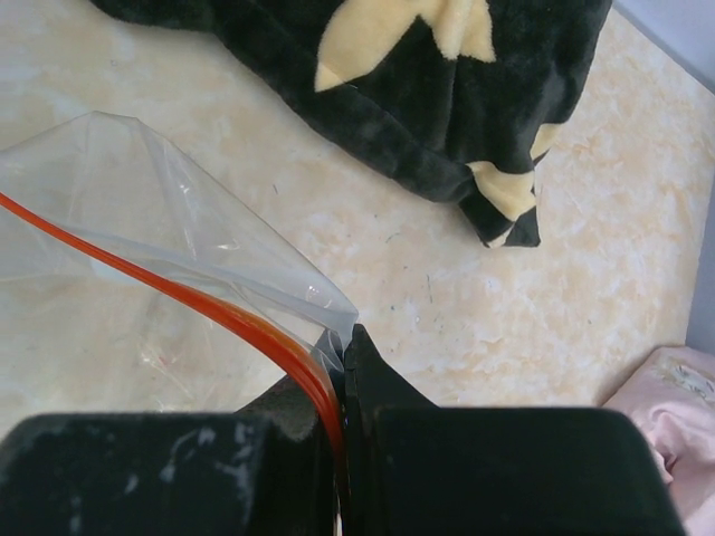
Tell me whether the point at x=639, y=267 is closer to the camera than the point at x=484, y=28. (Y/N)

N.

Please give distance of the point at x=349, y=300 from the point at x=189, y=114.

Roughly 17.6 cm.

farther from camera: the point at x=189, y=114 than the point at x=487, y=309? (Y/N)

N.

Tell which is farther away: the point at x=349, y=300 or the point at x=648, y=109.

The point at x=648, y=109 is deeper.

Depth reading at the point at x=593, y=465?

The camera is 3.2 cm from the point at x=593, y=465.

